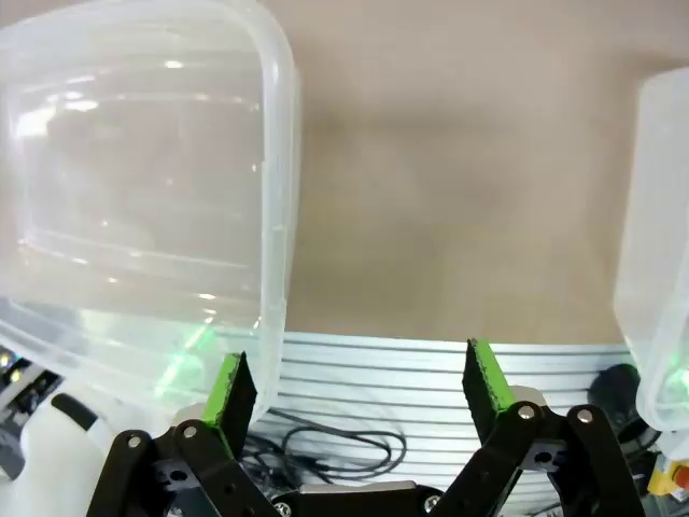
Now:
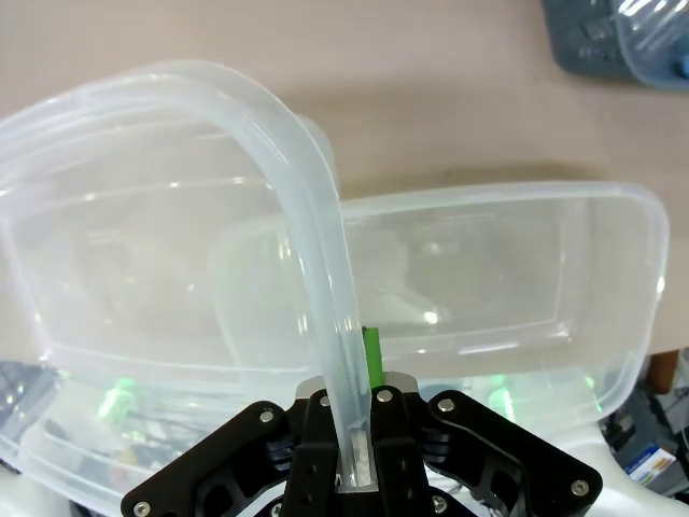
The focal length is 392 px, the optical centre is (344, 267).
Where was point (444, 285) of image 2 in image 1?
out of view
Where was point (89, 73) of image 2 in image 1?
out of view
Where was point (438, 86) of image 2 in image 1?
out of view
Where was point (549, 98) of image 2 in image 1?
out of view
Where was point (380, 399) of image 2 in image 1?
on the gripper
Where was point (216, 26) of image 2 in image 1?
out of view
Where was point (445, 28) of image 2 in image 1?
out of view
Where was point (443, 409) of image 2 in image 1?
on the gripper
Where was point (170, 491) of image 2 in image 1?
on the gripper
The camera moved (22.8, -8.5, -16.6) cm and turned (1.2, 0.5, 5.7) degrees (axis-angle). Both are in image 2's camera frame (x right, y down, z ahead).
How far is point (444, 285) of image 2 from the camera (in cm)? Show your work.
Same point in image 1: out of view, so can't triangulate
Depth by eye ~ 34.7 cm
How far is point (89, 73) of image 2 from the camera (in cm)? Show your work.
Same point in image 1: out of view, so can't triangulate
Depth by eye ~ 29.2 cm
